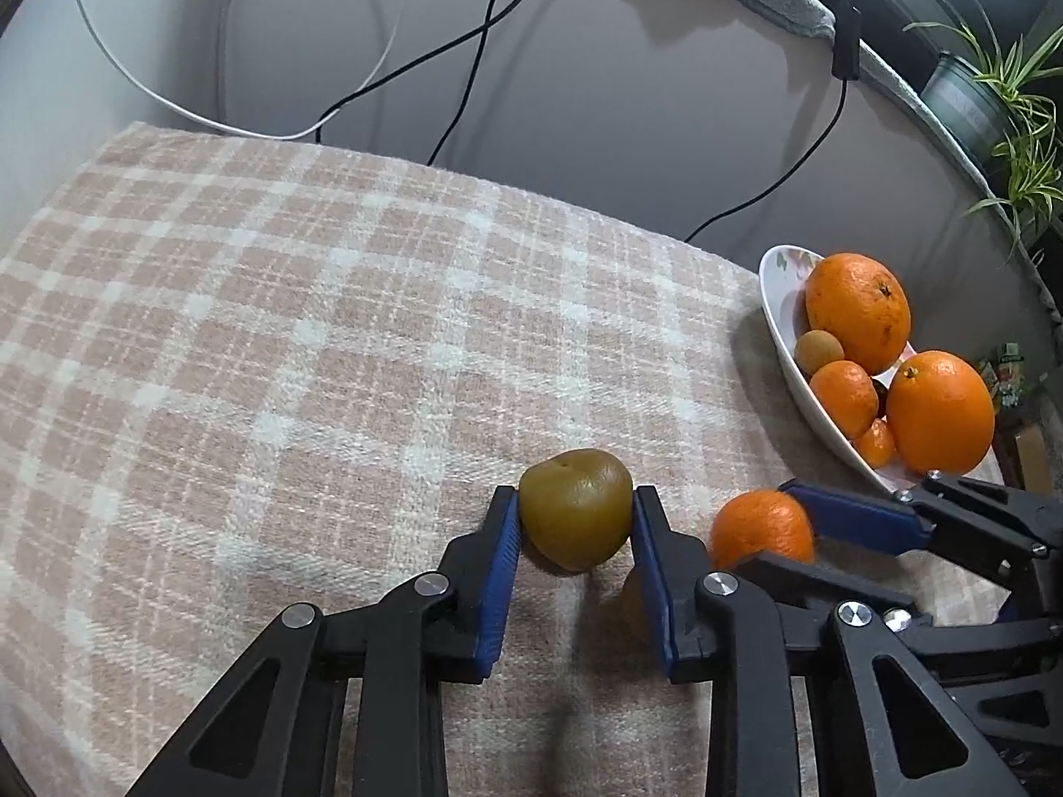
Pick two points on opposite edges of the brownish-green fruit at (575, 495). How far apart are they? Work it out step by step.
Physical span ≈ 3.3 cm
Opposite edges: (572, 450), (581, 572)
Span in the image = √((581 - 572)² + (572 - 450)²) = 122 px
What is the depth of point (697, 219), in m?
0.41
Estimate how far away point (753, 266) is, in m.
0.46
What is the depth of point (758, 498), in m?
0.13
